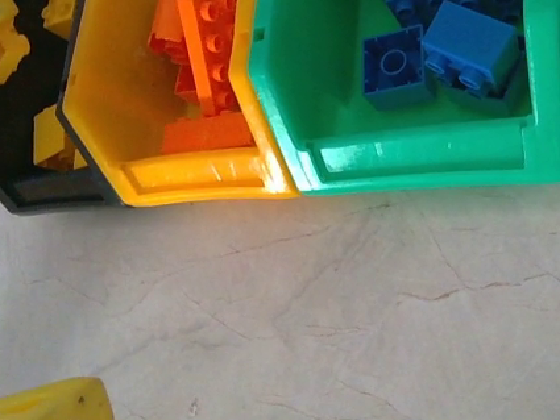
The z-distance from the camera to the bare table at (460, 325) is 23.2 centimeters.
Width-wise, the blue brick at (468, 40) comes in at 3.7 centimeters.
The green bin at (432, 159) and the blue brick at (468, 40) are 4.9 centimeters apart.
